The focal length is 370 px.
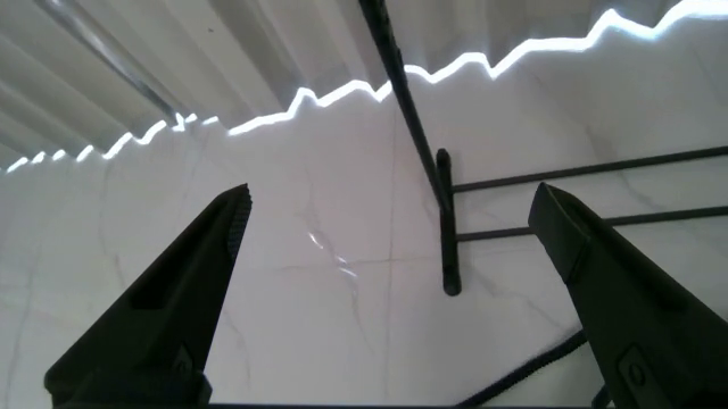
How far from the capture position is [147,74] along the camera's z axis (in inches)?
52.81

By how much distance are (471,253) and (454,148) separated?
317 millimetres

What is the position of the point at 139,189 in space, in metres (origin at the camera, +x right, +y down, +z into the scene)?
(-0.832, -0.078, 1.393)

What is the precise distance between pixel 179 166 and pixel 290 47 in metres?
0.608

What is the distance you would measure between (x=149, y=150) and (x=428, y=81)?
112.0 cm

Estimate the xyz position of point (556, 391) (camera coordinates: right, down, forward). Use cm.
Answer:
(37.8, 34.8, 70.2)

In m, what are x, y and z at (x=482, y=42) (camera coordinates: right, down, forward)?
(0.390, -0.529, 1.159)

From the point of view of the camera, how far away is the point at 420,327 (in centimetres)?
84.2

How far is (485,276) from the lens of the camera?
0.845 metres

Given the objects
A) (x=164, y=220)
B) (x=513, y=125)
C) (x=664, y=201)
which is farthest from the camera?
(x=164, y=220)

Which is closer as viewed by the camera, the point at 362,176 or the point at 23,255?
the point at 362,176

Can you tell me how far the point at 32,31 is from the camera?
3.938 ft

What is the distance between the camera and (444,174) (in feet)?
3.214

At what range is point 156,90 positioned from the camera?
140.3cm

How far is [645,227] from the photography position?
776 millimetres

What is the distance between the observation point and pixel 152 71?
4.331ft

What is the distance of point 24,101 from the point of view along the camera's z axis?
1.452 meters

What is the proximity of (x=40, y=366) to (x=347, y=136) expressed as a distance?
3.965 ft

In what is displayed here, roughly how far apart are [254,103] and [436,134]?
68.3 cm

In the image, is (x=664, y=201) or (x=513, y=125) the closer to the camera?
(x=664, y=201)

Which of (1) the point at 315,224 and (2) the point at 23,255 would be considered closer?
(1) the point at 315,224

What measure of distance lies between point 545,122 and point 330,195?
62.3cm

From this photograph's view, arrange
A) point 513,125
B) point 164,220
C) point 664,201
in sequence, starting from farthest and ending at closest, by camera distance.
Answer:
1. point 164,220
2. point 513,125
3. point 664,201
